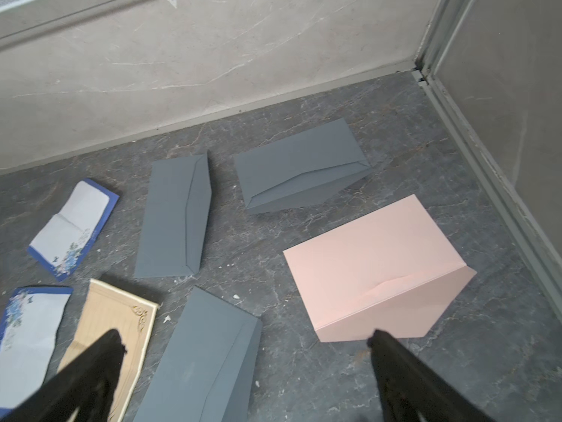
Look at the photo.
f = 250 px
[request] If someone looks at this photo as it is, which side, left or right, should they search for the pink envelope?
[reply] right
[request] To move the pink envelope toward the frame edge it is already nearest, should the wrist yaw right or left?
[reply] left
